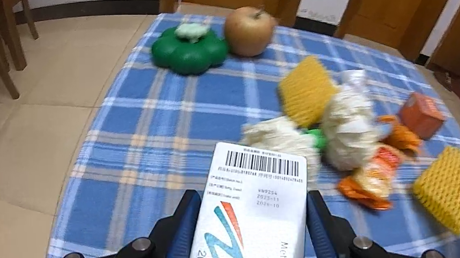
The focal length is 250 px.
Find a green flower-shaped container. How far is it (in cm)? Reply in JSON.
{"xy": [190, 54], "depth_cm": 26.7}
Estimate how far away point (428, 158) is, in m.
0.271
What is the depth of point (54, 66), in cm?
103.5
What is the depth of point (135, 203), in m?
0.164
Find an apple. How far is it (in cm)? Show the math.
Position in the image: (250, 31)
Edges: (224, 23), (271, 40)
Size in pixels = sqrt((271 - 224)**2 + (40 - 23)**2) = 50 px
Physical size ~ 6.3 cm
Distance from the camera = focal length * physical size / size in pixels = 250 * 6.3 / 50 = 31.5 cm
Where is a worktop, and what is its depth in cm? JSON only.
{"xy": [161, 124], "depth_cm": 22.0}
